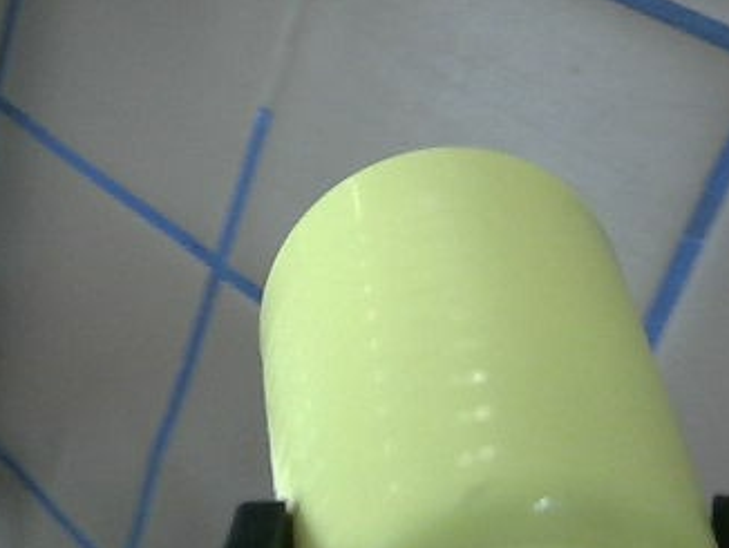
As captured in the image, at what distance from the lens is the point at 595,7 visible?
1.466ft

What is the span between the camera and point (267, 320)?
185 millimetres

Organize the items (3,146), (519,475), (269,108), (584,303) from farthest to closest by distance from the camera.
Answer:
(3,146), (269,108), (584,303), (519,475)

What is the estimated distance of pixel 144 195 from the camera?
25.69 inches

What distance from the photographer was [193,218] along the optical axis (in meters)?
0.628

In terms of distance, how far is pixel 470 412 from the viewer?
138mm

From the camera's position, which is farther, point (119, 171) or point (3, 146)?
point (3, 146)

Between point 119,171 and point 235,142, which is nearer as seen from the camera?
point 235,142

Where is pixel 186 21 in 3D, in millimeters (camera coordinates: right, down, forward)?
(-105, -149, 608)

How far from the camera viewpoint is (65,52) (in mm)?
682

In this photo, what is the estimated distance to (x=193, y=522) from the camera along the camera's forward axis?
66.7 cm

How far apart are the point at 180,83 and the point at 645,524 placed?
20.89 inches

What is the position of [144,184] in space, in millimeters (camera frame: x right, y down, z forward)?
(-136, -56, 651)

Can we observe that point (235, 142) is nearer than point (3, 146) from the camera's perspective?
Yes

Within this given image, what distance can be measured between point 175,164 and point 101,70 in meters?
0.088

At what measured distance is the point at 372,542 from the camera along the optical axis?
13.2 cm

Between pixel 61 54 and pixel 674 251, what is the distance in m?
0.432

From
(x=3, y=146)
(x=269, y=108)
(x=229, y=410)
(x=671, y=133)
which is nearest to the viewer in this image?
(x=671, y=133)

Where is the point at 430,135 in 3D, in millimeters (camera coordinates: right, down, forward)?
(33, -69, 513)

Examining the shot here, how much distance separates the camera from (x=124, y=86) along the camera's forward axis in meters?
0.650

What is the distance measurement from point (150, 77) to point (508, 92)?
0.829ft

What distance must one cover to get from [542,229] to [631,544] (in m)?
0.059
